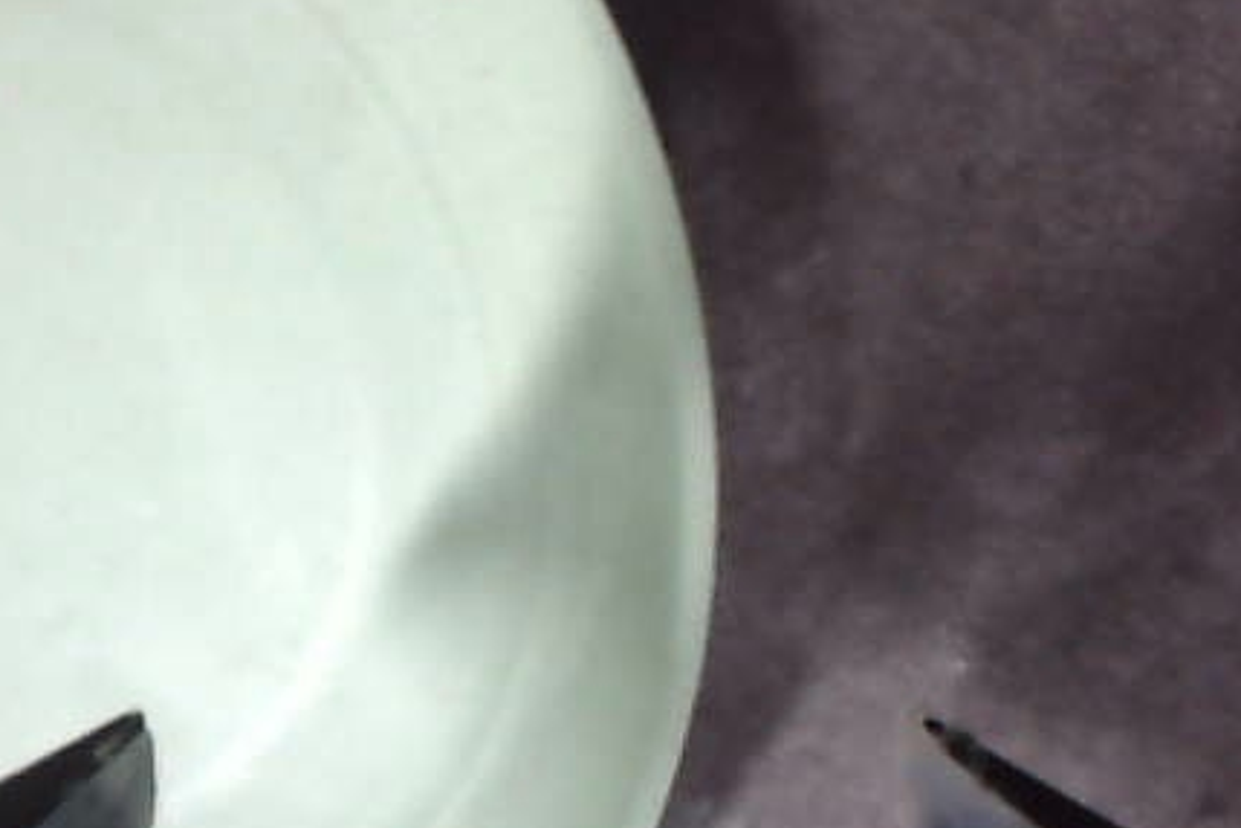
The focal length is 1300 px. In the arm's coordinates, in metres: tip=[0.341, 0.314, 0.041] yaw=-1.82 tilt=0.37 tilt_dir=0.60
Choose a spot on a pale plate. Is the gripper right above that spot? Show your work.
Pale plate: pixel (154, 296)
Spot straight below the gripper: (577, 718)
Error right in the image ≈ -0.057 m
Error up in the image ≈ 0.046 m
Image right, in the arm's axes = (cos(yaw), sin(yaw)) = (cos(-1.82), sin(-1.82)) = (-0.247, -0.969)
Image up, in the arm's axes = (-sin(yaw), cos(yaw)) = (0.969, -0.247)
Move = error right × image right + error up × image up = -0.057 × (-0.247, -0.969) + 0.046 × (0.969, -0.247) = (0.059, 0.044) m
New position = tip + move = (0.341, 0.314) + (0.059, 0.044) = (0.400, 0.358) m
Length of the move = √(0.059² + 0.044²) = 0.074 m
Lined up (within 0.02 m)? 0.074 ≥ 0.02, so no
